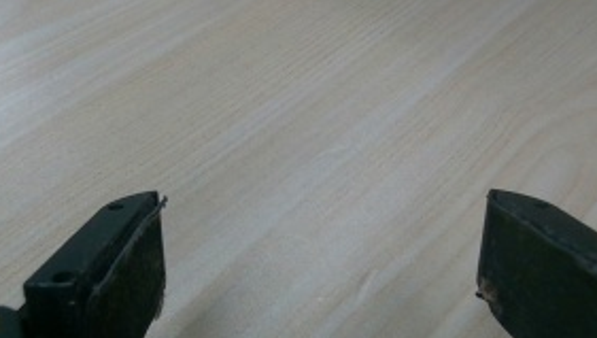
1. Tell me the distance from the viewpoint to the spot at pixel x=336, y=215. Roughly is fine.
14 centimetres.
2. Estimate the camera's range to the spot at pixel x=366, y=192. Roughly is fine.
14 centimetres.
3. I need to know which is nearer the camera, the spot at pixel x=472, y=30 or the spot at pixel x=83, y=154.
The spot at pixel x=83, y=154.
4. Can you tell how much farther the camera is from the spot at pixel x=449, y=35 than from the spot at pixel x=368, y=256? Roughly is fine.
5 centimetres.
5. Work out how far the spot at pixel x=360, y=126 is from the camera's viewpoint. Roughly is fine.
16 centimetres.
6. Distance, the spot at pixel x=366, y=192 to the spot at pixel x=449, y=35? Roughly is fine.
8 centimetres.
